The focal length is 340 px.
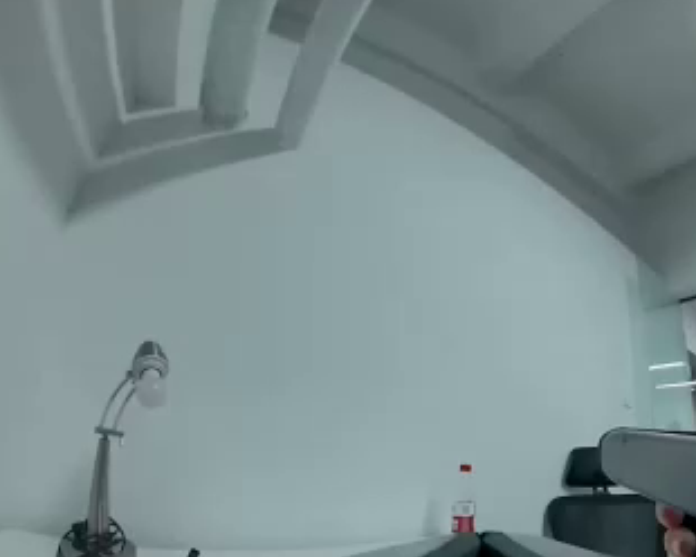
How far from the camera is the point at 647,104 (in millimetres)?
1827

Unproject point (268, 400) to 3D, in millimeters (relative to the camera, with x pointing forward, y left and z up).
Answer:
(835, 207, -289)

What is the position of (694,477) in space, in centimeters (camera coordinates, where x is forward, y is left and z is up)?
(6.1, -11.7, -6.5)

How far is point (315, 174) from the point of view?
1127 millimetres

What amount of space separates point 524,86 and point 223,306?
238.2 cm

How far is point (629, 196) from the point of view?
7.577 feet

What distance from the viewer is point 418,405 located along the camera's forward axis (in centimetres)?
93.8

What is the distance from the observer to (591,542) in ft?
2.503

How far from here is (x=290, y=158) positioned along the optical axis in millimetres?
1122

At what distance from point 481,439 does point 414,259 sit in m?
0.641

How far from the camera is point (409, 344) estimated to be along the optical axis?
3.301ft

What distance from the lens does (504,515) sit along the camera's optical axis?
0.862 metres

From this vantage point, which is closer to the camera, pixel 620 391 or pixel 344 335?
pixel 344 335

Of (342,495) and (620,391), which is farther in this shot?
(620,391)

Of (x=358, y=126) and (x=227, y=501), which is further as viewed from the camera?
(x=358, y=126)

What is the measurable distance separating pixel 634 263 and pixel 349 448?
2.150 meters

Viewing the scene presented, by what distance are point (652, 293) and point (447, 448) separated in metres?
1.978

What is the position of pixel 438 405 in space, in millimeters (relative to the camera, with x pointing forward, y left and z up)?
(955, -261, -381)

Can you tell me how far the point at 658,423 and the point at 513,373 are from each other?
1.272 m

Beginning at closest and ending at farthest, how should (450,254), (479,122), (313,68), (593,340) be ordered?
(313,68) < (450,254) < (593,340) < (479,122)

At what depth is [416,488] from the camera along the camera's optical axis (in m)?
0.834

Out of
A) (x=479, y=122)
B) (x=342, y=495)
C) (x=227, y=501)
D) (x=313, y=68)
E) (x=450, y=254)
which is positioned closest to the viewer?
(x=227, y=501)

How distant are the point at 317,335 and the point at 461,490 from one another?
57.6cm
